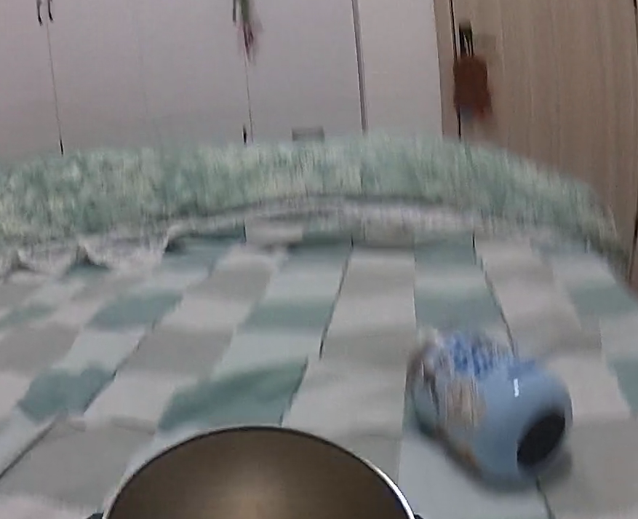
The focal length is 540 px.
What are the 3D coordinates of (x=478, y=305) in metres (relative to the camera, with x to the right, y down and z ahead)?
(0.188, 0.048, 0.619)

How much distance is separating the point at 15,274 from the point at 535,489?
2.973 ft

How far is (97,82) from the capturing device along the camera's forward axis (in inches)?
83.08

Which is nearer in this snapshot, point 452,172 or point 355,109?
point 452,172

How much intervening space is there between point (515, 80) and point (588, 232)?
129.8cm

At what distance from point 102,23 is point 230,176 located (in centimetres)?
153.7

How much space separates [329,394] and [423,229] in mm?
483

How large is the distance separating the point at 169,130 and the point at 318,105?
61.1 cm

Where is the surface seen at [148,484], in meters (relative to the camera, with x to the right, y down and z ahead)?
(-0.042, 0.054, 0.119)

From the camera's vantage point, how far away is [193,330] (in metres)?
0.597

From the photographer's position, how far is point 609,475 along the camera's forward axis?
1.022ft

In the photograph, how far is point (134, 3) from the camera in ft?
6.569

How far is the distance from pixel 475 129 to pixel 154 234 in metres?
1.492

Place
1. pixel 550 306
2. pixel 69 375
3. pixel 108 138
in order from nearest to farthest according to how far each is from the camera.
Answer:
pixel 69 375 → pixel 550 306 → pixel 108 138

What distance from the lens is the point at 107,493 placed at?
32.4 cm

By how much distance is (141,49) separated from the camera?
2.057 m

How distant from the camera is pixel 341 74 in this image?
2029mm

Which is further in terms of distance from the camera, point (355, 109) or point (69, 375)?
point (355, 109)

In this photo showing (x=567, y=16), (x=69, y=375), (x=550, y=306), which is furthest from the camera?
(x=567, y=16)

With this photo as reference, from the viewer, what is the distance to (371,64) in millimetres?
2008

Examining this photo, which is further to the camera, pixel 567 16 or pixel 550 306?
pixel 567 16

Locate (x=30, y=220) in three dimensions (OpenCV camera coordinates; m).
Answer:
(-0.618, -0.112, 1.065)

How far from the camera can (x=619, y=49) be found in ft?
6.113
